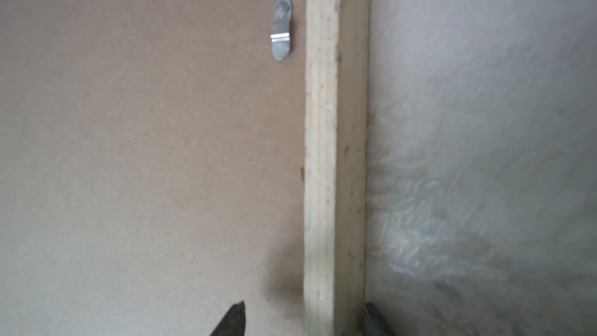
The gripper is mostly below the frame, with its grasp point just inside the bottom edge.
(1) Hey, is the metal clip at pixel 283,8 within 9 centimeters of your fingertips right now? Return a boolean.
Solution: false
